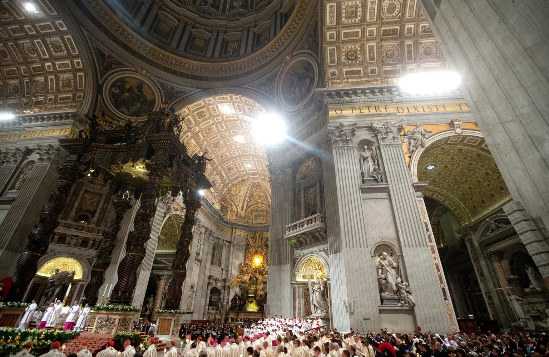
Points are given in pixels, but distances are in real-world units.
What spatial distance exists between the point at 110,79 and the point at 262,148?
11.8 m

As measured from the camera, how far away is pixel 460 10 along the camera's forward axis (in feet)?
12.0

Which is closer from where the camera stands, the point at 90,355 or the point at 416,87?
the point at 90,355

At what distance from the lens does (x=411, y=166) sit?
397 inches

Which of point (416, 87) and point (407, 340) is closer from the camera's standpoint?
point (407, 340)

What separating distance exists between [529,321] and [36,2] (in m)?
26.8

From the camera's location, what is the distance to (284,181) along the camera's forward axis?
13383mm

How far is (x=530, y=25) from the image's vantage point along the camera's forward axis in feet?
8.48

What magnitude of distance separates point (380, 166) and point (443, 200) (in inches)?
268

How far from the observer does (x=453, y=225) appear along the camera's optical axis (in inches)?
589

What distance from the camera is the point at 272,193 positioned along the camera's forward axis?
13.7 m

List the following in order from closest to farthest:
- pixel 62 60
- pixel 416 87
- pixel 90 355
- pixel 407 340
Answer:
pixel 90 355
pixel 407 340
pixel 416 87
pixel 62 60

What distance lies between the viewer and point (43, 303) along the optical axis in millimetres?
11359

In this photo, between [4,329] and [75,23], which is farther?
[75,23]

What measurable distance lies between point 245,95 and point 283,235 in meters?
10.6

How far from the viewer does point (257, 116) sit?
18766 mm

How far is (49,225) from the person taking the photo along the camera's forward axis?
26.5 ft

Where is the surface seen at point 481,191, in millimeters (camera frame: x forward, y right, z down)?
(12047, 10298, 631)

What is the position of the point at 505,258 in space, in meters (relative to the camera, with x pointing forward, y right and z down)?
(11.17, 10.64, 3.68)

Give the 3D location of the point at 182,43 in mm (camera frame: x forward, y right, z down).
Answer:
(18062, -6888, -10032)

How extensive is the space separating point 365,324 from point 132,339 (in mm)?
6513

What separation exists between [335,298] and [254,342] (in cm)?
383

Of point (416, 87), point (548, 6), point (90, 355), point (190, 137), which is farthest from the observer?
point (190, 137)
